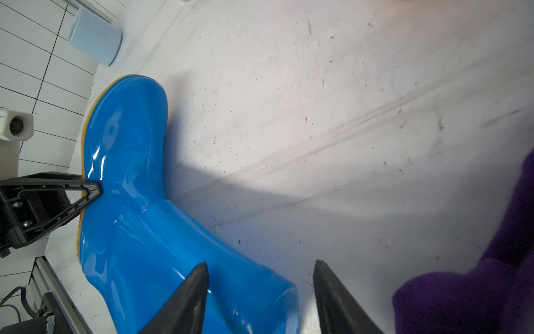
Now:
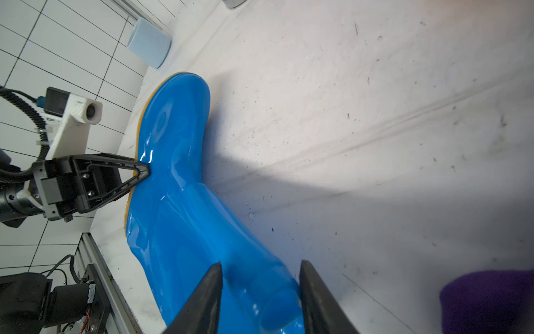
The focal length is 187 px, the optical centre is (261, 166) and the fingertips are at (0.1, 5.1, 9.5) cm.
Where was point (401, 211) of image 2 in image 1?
[357, 216]
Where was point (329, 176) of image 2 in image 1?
[291, 183]
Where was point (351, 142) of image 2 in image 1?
[309, 147]
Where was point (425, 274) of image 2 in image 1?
[379, 277]
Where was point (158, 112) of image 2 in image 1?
[105, 122]
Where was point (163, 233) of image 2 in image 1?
[124, 256]
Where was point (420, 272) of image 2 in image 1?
[375, 275]
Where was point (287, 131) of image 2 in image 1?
[248, 136]
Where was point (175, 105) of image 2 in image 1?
[126, 114]
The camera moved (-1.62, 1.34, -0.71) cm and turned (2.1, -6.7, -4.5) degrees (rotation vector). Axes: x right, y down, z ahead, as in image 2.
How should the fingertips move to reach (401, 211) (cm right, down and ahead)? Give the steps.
Match in image 1: (357, 216)
Lens distortion: small
Corrected for the turn = (357, 216) rotated by (-2.1, 6.7, 4.5) degrees = (383, 236)
Disparity in y = 236 - 211 = 25 px
Pixels from centre = 236 - 166 = 70 px
Depth = (focal length * move down - pixels from centre * move ahead) / disparity = (187 * 1.34 - 70 * (-0.71)) / 25 = (250.58 - (-49.7)) / 25 = 300.28 / 25 = 12.0 cm
Right of the camera ≈ 9.0 cm
Down from the camera ≈ 2.7 cm
Offset = (right, down, depth) - fingertips = (9.0, 2.7, 12.0) - (0.1, 5.1, 9.5) = (8.9, -2.4, 2.5) cm
Is that point where the fingertips would close? no
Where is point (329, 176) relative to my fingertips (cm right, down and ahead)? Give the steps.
Match in image 1: (291, 183)
Lens distortion: small
Corrected for the turn = (291, 183) rotated by (-2.1, 6.7, 4.5) degrees = (312, 194)
Disparity in y = 194 - 176 = 18 px
Pixels from centre = 194 - 166 = 28 px
Depth = (focal length * move down - pixels from centre * move ahead) / disparity = (187 * 1.34 - 28 * (-0.71)) / 18 = (250.58 - (-19.88)) / 18 = 270.46 / 18 = 15.0 cm
Right of the camera = (x - centre x) * depth / focal length = (329 - 261) * 15.0 / 187 = 5.5 cm
Down from the camera = (y - centre y) * depth / focal length = (176 - 166) * 15.0 / 187 = 0.8 cm
Offset = (right, down, depth) - fingertips = (5.5, 0.8, 15.0) - (0.1, 5.1, 9.5) = (5.4, -4.3, 5.5) cm
Is that point where the fingertips would close? no
